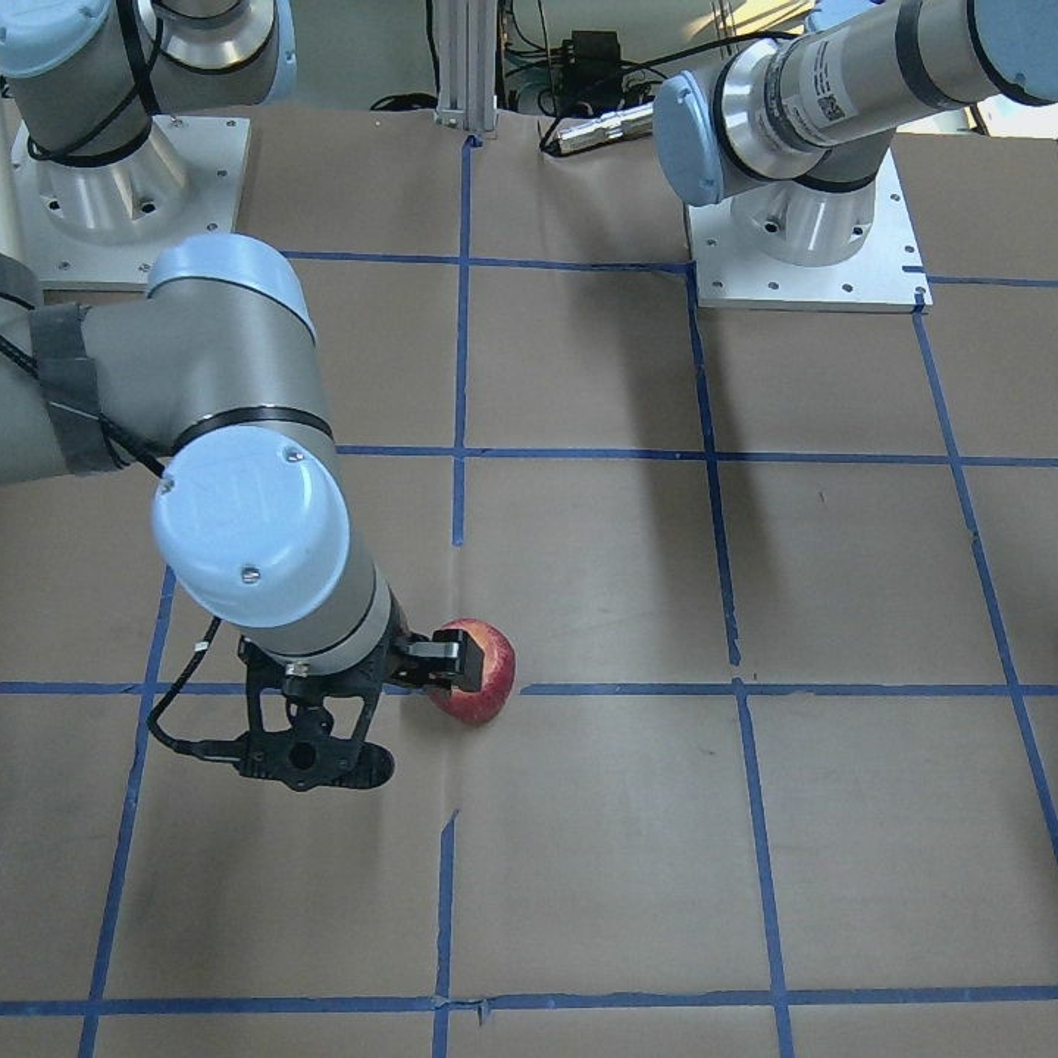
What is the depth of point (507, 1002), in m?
0.73
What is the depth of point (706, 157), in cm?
89.9
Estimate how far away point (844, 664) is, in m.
0.88
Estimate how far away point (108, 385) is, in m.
0.46
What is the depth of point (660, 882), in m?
0.78
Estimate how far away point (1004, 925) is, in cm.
77.6
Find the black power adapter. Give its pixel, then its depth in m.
(589, 68), 2.220 m
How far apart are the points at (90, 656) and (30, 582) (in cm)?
9.3
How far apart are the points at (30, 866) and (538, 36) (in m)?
2.09
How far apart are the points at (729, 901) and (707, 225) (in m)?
0.70
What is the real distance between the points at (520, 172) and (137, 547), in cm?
59.6
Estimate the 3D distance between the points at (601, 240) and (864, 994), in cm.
76.6
